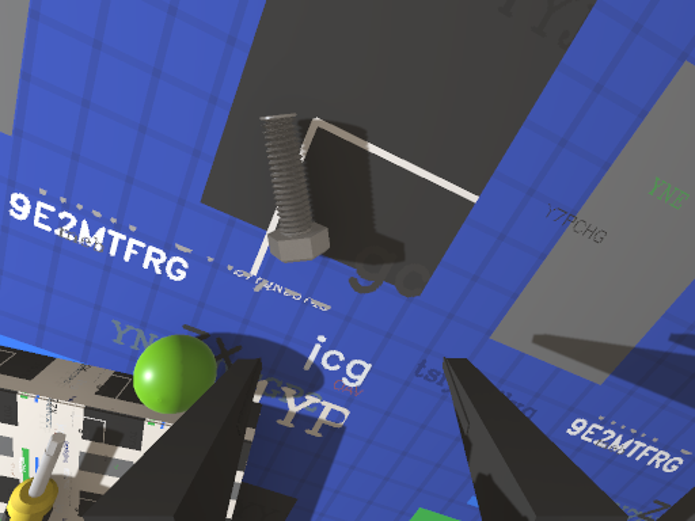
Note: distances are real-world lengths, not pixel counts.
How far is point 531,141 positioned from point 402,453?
0.20m

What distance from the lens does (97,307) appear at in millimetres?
208

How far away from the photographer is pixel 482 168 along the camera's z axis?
0.18m

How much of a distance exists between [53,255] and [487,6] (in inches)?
9.30

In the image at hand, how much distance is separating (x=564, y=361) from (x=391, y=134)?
0.17 metres

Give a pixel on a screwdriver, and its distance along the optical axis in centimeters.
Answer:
[38,491], 20.0 centimeters

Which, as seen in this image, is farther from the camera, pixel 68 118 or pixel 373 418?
pixel 373 418

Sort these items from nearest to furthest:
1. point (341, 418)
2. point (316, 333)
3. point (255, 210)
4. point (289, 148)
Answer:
point (289, 148)
point (255, 210)
point (316, 333)
point (341, 418)

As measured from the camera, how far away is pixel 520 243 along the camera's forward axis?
19.5 cm

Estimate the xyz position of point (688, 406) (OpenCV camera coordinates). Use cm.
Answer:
(21.1, 9.0, 23.6)

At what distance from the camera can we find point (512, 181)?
18.4cm

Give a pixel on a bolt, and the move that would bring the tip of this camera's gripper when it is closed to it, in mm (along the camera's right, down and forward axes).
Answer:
[291,196], offset (-26, -64, 33)

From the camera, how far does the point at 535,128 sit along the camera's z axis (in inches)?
6.87

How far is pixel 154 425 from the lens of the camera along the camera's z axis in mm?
202

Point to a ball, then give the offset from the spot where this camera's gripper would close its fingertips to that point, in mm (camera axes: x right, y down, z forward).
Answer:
[174,373], offset (-84, 18, 49)

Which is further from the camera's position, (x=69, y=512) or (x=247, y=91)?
(x=69, y=512)

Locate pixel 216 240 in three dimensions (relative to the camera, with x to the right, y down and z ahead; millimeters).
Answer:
(-67, -10, 194)

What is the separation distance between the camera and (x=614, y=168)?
18.2 centimetres

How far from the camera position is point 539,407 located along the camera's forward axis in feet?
0.77

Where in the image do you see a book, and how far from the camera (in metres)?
[88, 426], 0.202 metres

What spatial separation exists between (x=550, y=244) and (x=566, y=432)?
13.2 cm
